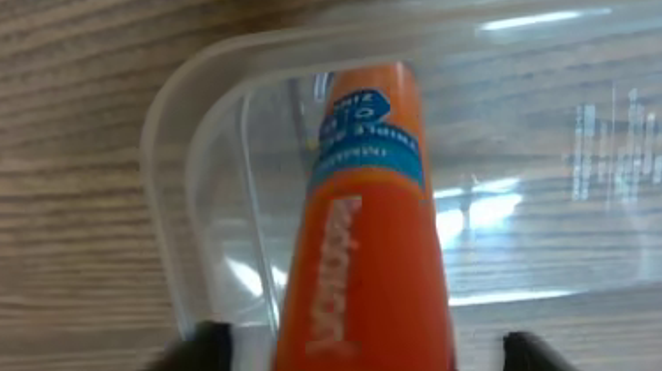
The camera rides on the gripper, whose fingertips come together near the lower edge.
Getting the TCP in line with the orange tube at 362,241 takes 0.1 cm right and 2.0 cm up.
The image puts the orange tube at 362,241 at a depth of 9.0 cm.
